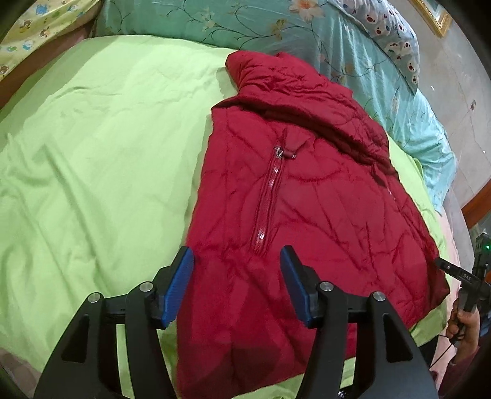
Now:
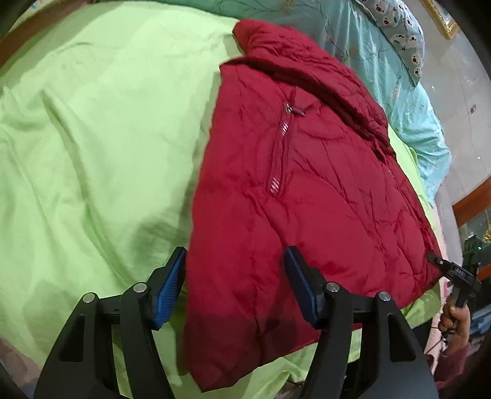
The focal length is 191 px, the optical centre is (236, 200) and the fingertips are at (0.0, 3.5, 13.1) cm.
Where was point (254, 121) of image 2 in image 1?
[240, 177]
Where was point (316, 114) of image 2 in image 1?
[308, 151]
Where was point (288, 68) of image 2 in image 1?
[279, 106]
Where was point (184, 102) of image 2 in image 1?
[177, 155]
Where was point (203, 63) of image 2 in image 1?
[196, 106]
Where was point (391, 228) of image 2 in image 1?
[389, 258]
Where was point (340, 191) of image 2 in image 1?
[330, 233]
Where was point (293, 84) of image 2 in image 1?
[286, 121]
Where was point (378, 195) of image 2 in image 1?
[375, 225]
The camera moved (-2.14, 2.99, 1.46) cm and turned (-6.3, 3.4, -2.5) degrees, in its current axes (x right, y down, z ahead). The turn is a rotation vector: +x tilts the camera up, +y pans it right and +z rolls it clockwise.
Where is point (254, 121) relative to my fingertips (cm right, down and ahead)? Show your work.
Same point in image 1: (240, 177)
Lens distortion: too large to triangulate
Depth ≈ 16.0 cm
Right of the camera ≈ 1.6 cm
Down from the camera ≈ -7.1 cm
From the fingertips = (right, down, depth) - fingertips = (1.6, -7.1, 16.0) - (0.0, 3.5, 13.1) = (1.6, -10.6, 2.9) cm
Between the fingers? no
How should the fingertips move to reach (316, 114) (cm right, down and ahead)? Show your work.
Same point in image 1: (308, 151)
Lens distortion: too large to triangulate
Depth ≈ 23.1 cm
Right of the camera ≈ 11.2 cm
Down from the camera ≈ -12.2 cm
From the fingertips = (right, down, depth) - fingertips = (11.2, -12.2, 23.1) - (0.0, 3.5, 13.1) = (11.2, -15.7, 10.0) cm
Between the fingers? no
